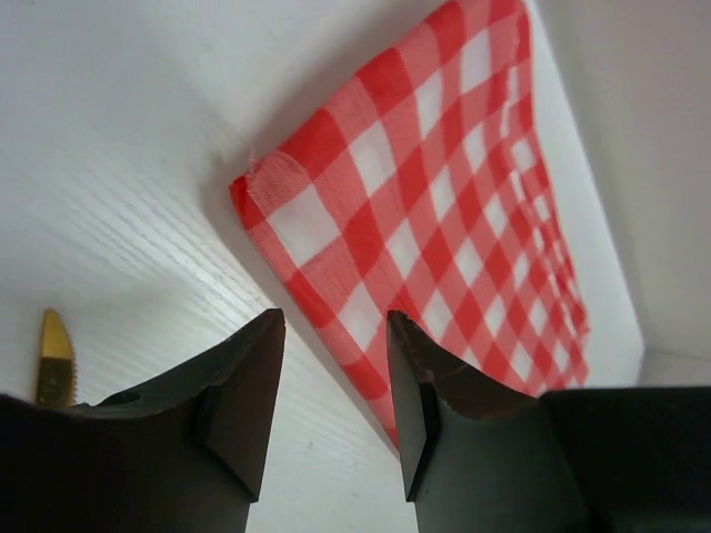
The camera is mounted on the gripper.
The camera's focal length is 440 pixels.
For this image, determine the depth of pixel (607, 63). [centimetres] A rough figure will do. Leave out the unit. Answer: 43
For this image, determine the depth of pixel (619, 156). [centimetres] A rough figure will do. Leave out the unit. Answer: 51
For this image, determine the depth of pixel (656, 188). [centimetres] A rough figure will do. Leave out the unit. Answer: 52
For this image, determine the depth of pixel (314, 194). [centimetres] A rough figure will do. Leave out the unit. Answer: 20
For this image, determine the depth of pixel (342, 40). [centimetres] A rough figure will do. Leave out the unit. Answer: 24
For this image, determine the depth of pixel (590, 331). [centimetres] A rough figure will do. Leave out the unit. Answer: 57
